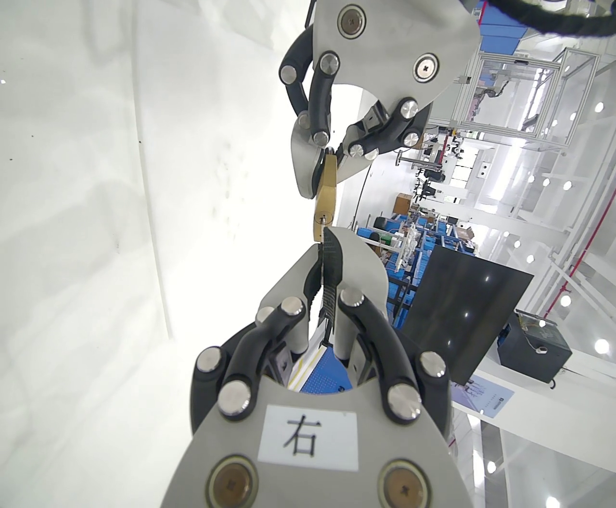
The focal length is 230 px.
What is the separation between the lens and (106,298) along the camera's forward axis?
0.582 feet

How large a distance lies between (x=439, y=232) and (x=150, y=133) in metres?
6.534

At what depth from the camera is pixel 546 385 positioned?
2662 mm

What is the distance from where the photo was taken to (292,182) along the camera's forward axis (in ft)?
1.144

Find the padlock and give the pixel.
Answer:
(326,193)

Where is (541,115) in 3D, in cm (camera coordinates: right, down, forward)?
(240.7, -135.1, 226.3)

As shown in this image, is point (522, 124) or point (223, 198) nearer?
point (223, 198)

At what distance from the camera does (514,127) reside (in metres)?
2.539

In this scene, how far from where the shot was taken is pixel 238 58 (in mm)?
205

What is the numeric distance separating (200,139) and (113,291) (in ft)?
0.504

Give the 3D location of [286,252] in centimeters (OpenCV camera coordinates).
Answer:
(-4.8, 1.7, 40.1)

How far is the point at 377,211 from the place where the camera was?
14.407ft

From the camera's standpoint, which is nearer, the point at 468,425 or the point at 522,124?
the point at 522,124

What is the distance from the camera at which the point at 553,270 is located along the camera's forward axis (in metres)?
5.042

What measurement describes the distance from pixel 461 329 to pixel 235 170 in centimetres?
243.4

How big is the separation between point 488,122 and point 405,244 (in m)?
1.722

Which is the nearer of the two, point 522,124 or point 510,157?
point 522,124

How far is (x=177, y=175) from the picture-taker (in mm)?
196
